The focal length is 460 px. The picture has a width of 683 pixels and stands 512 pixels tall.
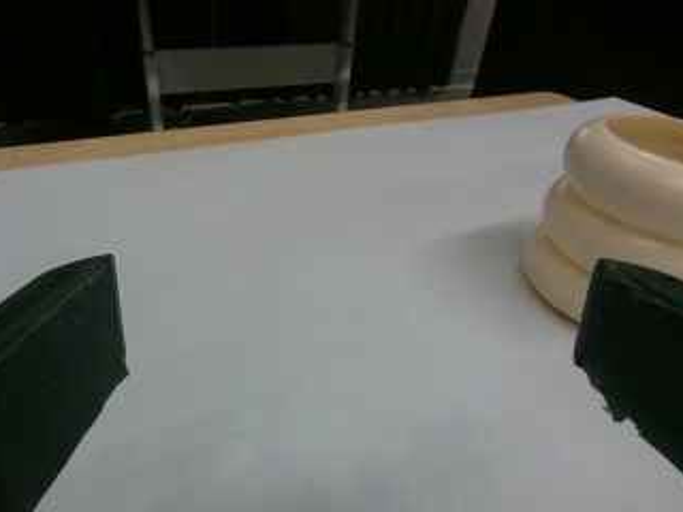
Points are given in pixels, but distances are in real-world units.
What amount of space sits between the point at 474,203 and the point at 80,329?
0.349m

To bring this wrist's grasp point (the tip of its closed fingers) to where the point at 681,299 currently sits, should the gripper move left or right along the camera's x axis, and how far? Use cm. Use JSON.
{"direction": "right", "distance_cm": 5.1}

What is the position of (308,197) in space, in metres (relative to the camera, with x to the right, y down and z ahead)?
(-0.027, -0.046, 0.364)

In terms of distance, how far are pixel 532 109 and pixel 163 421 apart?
1.866 feet

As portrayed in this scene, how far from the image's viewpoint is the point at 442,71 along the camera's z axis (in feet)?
8.549

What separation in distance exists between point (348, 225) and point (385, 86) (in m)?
2.359

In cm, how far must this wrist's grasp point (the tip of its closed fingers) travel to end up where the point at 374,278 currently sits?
17.8

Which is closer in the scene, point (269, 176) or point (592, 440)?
point (592, 440)

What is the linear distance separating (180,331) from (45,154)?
0.297 metres

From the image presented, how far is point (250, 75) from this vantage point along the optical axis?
1770mm

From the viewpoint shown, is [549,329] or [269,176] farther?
[269,176]

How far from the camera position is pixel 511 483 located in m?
0.192

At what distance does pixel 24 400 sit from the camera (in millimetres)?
58

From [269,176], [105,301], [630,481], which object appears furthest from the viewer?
[269,176]

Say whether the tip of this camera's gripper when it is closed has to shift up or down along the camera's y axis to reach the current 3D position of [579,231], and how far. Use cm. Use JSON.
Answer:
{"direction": "up", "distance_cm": 2.0}

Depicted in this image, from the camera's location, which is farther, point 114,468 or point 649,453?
point 649,453

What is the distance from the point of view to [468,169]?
434 millimetres

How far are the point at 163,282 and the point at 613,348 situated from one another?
0.782 feet

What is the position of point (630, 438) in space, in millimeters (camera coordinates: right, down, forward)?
(129, 82, 216)

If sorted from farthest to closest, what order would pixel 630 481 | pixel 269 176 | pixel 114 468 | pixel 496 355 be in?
pixel 269 176 > pixel 496 355 > pixel 630 481 > pixel 114 468

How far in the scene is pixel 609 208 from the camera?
0.235 metres

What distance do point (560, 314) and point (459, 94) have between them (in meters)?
2.653

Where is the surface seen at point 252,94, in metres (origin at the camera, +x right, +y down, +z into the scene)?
(-0.435, -0.786, 2.230)

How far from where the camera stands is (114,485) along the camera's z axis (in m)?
0.172

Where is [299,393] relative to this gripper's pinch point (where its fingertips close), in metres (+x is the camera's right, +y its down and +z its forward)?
(-0.020, 0.057, 0.101)

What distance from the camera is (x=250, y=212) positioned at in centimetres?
33.9

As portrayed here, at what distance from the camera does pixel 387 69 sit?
8.065 feet
